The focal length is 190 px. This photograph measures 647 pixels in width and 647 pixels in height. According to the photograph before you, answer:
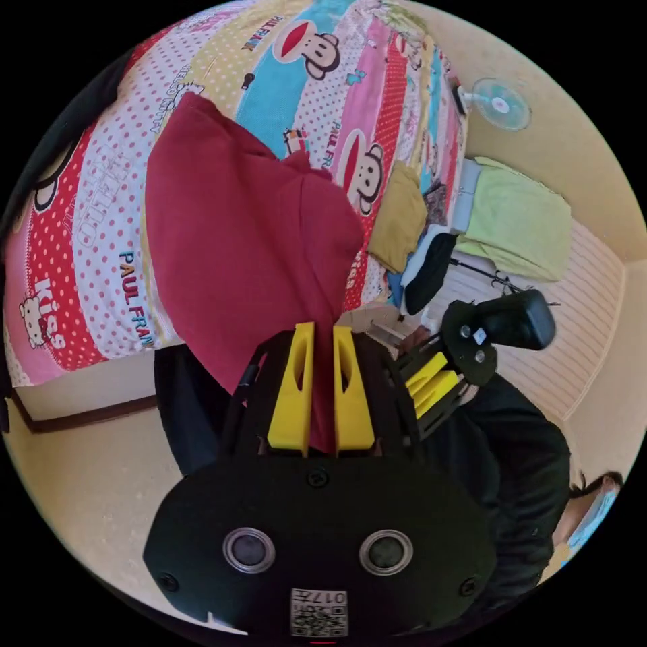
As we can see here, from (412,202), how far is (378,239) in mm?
177

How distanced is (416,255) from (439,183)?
0.372 meters

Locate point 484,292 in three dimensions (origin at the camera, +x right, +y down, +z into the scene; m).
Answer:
(1.674, -0.405, 1.582)

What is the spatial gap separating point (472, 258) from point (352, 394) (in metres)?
2.227

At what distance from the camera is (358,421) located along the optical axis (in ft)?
0.224

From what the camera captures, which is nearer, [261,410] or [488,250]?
[261,410]

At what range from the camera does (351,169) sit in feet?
1.021

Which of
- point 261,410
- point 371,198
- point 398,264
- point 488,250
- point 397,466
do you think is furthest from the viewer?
point 488,250

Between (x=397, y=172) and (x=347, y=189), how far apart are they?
0.194 metres

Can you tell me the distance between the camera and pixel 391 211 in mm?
423

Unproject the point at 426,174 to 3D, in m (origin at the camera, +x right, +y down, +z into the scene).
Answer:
(0.353, -0.552, 0.479)

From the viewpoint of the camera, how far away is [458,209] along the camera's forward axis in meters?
1.257

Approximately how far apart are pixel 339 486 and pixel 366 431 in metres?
0.025

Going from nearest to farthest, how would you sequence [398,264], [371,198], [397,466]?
[397,466] → [371,198] → [398,264]

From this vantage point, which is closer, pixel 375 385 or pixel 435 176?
pixel 375 385

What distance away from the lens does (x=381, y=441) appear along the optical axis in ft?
0.201

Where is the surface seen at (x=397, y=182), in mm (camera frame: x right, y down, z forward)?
(185, -388, 392)

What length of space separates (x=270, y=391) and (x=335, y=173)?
1.326 feet

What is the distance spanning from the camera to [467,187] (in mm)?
1121

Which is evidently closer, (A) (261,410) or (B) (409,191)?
(A) (261,410)

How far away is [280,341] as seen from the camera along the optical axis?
105mm

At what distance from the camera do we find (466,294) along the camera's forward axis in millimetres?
1744

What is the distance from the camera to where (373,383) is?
0.272ft
